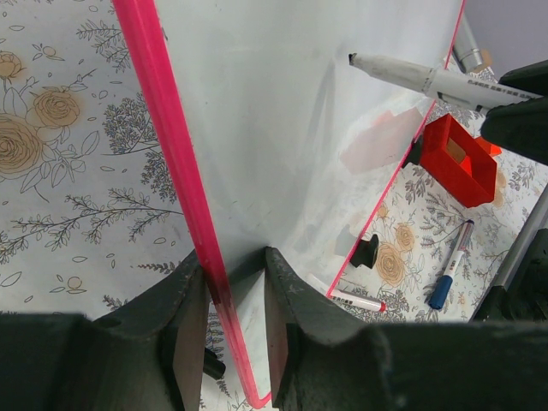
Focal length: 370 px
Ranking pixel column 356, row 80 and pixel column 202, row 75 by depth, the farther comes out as pixel column 356, row 80.
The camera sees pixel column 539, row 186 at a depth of 62.1 cm.
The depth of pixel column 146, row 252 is 23.4 cm.
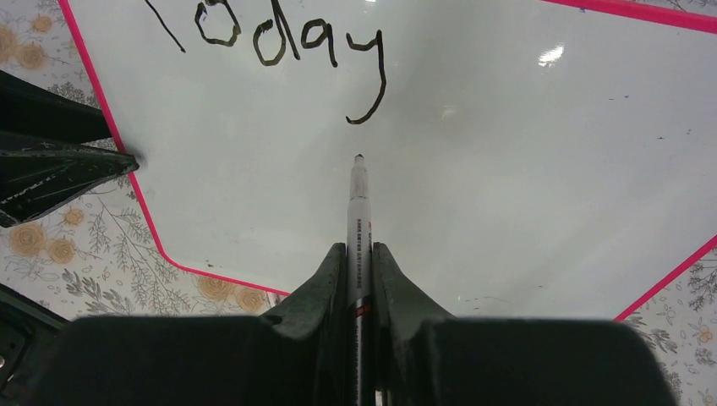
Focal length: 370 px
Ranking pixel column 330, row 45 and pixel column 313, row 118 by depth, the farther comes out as pixel column 313, row 118.
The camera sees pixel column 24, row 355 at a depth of 38.8 cm.
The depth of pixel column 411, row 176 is 24.2 cm.
